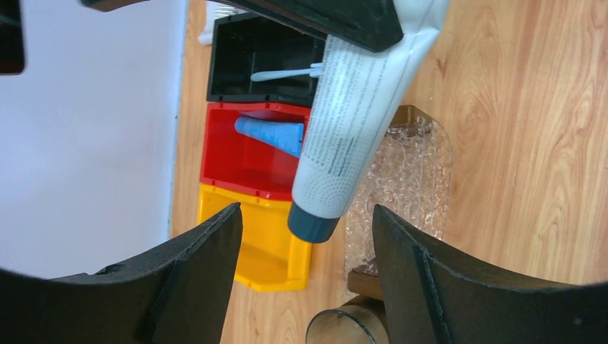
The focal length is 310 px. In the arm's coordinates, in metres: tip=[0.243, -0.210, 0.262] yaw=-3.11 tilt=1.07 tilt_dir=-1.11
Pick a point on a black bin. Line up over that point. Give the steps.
Black bin: pixel (258, 46)
Where the gripper would land: (309, 210)
Gap right in the image ≈ -0.273 m
Gap up in the image ≈ 0.236 m
Image right, in the arm's axes = (cos(yaw), sin(yaw)) = (cos(-3.11), sin(-3.11)) = (-1.000, -0.032)
Image up, in the arm's axes = (-sin(yaw), cos(yaw)) = (0.032, -1.000)
Move = gap right * image right + gap up * image up = -0.273 * (-1.000, -0.032) + 0.236 * (0.032, -1.000) = (0.281, -0.227) m
New position = tip + move = (0.243, -0.210) + (0.281, -0.227) = (0.524, -0.437) m
Distance to move = sqrt(0.281^2 + (-0.227)^2) = 0.361 m
Lined up before the move (within 0.02 m)? 0.361 >= 0.02, so no
